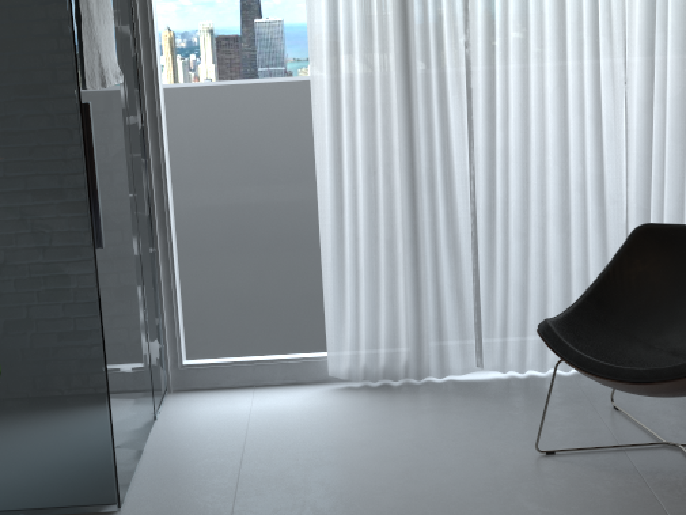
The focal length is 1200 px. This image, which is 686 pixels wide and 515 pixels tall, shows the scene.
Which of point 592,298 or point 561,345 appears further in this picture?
point 592,298

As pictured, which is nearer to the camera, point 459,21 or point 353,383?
point 459,21

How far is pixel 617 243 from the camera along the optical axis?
15.7 feet

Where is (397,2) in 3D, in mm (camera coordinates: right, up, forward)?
(208, 976, 4584)

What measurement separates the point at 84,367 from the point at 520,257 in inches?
74.4

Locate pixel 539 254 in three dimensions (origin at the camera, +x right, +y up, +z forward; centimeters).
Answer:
(79, 1, 478)

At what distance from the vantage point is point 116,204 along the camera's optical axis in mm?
4003

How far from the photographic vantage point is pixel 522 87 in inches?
182

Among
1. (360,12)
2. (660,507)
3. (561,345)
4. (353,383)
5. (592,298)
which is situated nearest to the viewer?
(660,507)

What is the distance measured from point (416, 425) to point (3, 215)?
5.51 feet

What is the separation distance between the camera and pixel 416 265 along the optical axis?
475 centimetres

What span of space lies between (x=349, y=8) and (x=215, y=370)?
1556 millimetres

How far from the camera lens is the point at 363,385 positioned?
4882mm

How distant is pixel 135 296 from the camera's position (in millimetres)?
4289

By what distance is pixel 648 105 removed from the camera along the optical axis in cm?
464

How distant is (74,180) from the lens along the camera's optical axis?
3.56m

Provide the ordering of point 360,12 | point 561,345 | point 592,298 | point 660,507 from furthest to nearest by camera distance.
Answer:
point 360,12 > point 592,298 > point 561,345 > point 660,507

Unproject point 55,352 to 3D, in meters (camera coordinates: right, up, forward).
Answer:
(-0.88, -0.29, 3.66)

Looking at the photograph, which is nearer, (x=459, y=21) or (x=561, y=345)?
(x=561, y=345)

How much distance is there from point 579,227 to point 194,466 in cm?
180

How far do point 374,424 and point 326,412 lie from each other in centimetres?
24

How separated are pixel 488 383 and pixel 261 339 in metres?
0.95

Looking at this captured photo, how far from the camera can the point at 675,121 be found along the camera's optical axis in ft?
15.4
